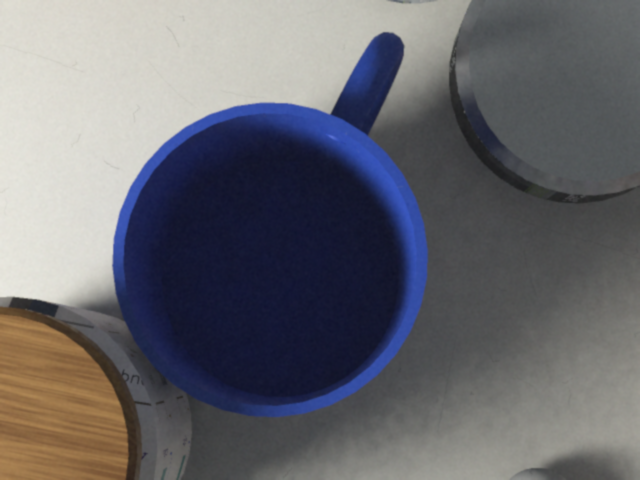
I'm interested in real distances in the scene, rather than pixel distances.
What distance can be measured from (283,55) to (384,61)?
97mm

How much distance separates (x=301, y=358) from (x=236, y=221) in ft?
0.167

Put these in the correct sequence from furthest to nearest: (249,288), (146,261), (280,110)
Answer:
(249,288)
(146,261)
(280,110)

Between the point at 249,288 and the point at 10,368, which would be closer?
the point at 10,368

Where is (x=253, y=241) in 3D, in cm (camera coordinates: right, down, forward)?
(-2.2, 0.1, 53.8)

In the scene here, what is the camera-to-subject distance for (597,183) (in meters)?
0.509

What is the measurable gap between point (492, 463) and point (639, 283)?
7.8 cm

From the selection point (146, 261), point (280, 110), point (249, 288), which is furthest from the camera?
point (249, 288)

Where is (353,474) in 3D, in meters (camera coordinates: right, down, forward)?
(0.011, 0.079, 0.536)

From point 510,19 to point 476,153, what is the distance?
0.049 metres

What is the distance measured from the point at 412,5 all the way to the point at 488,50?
0.047 meters

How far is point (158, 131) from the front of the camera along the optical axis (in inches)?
21.46

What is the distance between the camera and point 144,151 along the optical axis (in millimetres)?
545

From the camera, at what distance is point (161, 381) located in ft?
1.541

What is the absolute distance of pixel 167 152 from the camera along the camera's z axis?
0.435m

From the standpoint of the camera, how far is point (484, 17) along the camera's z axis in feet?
1.681

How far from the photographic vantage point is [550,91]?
1.675 ft

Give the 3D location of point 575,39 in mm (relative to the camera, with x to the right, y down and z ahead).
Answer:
(82, -64, 512)

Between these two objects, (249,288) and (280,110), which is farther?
(249,288)

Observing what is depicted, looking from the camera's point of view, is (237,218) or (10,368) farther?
(237,218)

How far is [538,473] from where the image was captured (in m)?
0.517

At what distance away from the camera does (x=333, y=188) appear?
1.770ft

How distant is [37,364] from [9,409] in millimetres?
13
